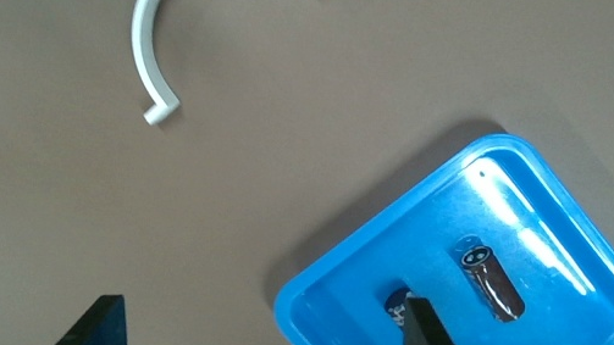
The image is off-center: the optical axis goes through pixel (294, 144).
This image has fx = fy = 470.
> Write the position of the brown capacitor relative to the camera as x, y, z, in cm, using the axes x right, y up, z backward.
(15.8, -10.3, -39.7)
